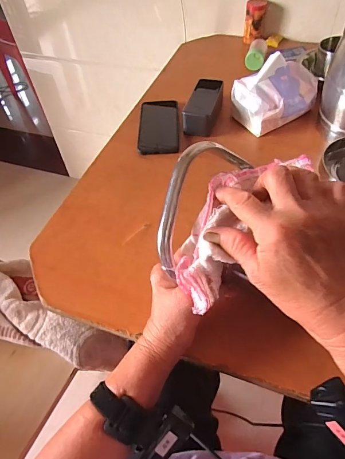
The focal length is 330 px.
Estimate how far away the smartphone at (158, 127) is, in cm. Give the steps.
Edge pixels: (158, 101), (158, 154)
Actual size across the line of sight: about 10.6 cm
Size in pixels = 154 - 101 = 53 px
Depth = focal length * actual size / size in pixels = 330 * 10.6 / 53 = 66.0 cm
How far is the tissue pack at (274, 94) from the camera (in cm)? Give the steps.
Edge pixels: (237, 121), (308, 70)
Actual size across the line of sight: about 16.7 cm
Size in pixels = sqrt((308 - 237)^2 + (121 - 70)^2) = 87 px
Depth = focal length * actual size / size in pixels = 330 * 16.7 / 87 = 63.3 cm
